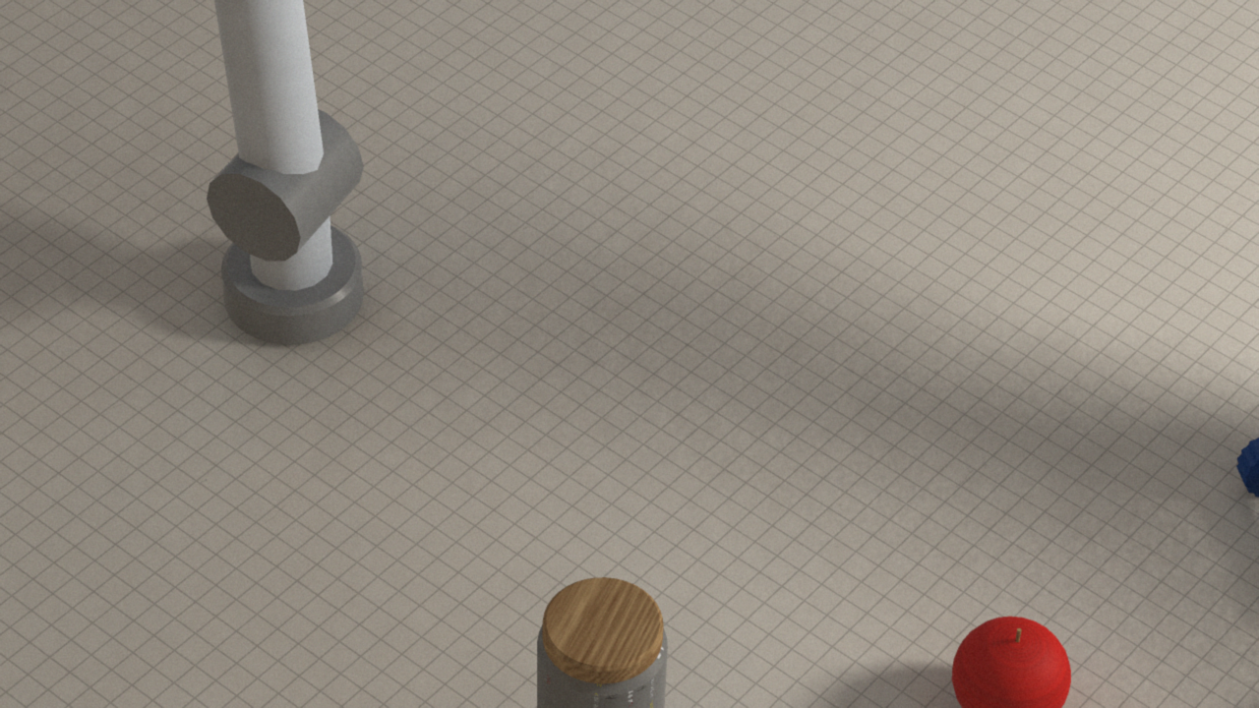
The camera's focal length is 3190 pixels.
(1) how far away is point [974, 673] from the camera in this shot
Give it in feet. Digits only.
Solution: 6.1
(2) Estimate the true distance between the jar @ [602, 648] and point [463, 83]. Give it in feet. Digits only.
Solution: 2.2
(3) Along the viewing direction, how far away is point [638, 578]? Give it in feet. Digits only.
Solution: 6.5
